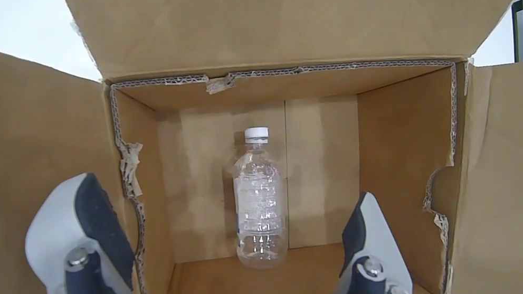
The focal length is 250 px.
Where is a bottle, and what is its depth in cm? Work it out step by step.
Location: (257, 182)
Opposite edges: (235, 199), (282, 197)
Size in the image = sqrt((282 - 235)^2 + (199 - 197)^2) = 47 px
Real size ≈ 6.4 cm
Distance from the camera = focal length * real size / size in the image = 250 * 6.4 / 47 = 34.0 cm
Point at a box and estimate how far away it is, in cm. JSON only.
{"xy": [217, 20], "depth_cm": 16.0}
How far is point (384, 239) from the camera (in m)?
0.099
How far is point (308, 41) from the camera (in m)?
0.180
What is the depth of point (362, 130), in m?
0.357
